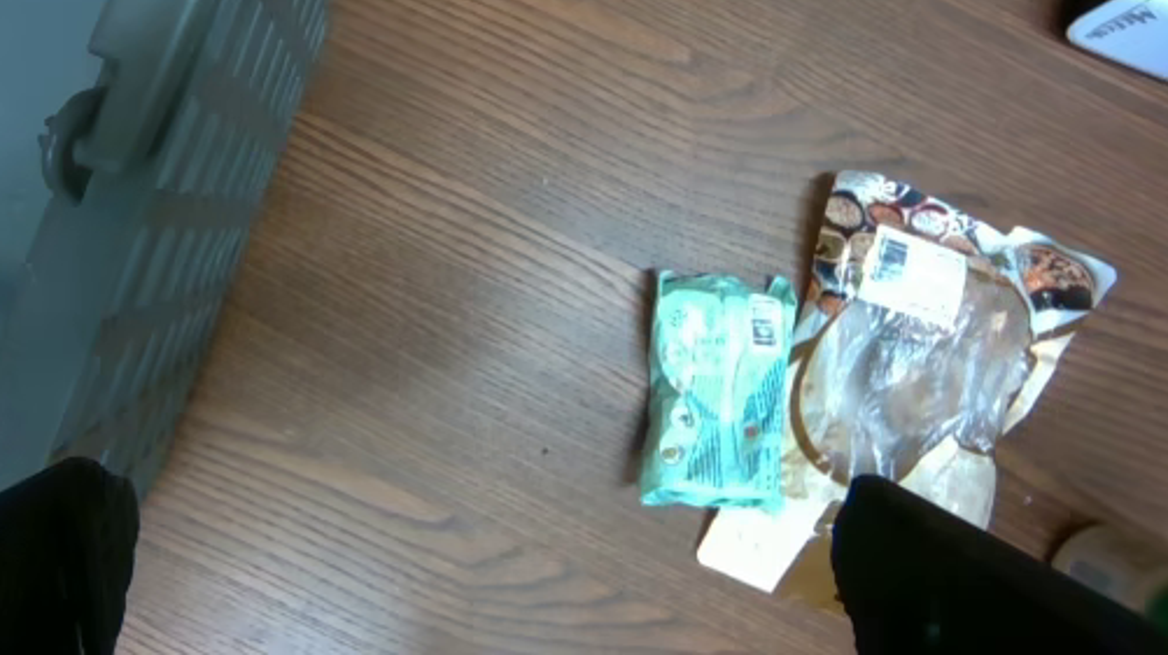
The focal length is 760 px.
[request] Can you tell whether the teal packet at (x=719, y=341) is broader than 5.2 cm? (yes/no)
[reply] yes
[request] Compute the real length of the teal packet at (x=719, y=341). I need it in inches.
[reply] Approximately 4.6 in.
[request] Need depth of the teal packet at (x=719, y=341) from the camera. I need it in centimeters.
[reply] Depth: 38.9 cm.
